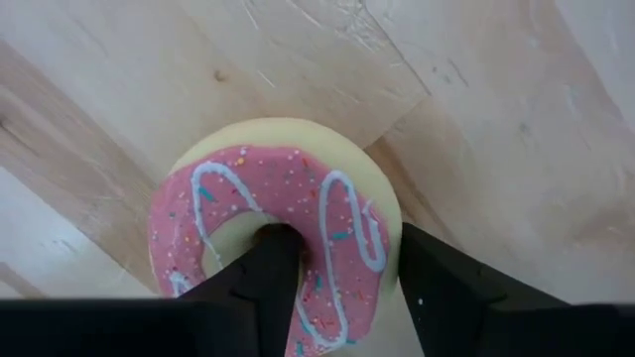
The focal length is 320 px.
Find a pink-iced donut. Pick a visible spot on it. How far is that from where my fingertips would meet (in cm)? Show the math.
Where the fingertips would meet: pixel (349, 235), depth ≈ 10.9 cm
Pink-iced donut: pixel (279, 170), depth ≈ 8.4 cm
Forward = object depth - fingertip depth = 8.4 - 10.9 = -2.5 cm
Right of the fingertips ≈ -2.1 cm
Down from the fingertips ≈ -2.1 cm
Distance = sqrt(forward^2 + right^2 + down^2) = sqrt((-2.5)^2 + (-2.1)^2 + (-2.1)^2) = 3.9 cm
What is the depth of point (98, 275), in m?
0.134
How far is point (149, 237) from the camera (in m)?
0.098
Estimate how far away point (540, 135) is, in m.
0.110
